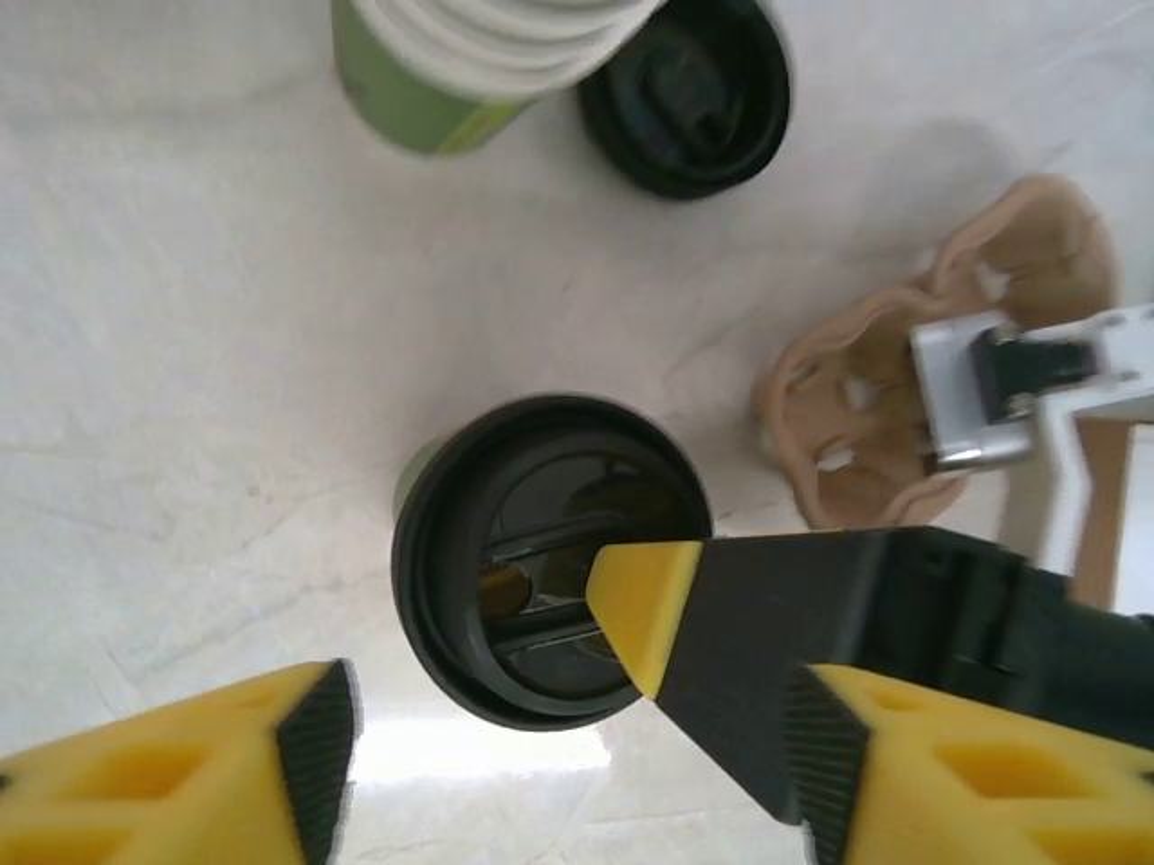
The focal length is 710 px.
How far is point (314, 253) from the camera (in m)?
0.261
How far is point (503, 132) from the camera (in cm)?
28.4
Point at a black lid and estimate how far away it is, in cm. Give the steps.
Location: (550, 478)
Opposite edges: (469, 711), (609, 404)
Size in pixels = √((609 - 469)² + (711 - 404)²) = 337 px
True size ≈ 8.5 cm
Distance = focal length · true size / size in pixels = 710 · 8.5 / 337 = 17.9 cm
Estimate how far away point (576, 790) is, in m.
0.312
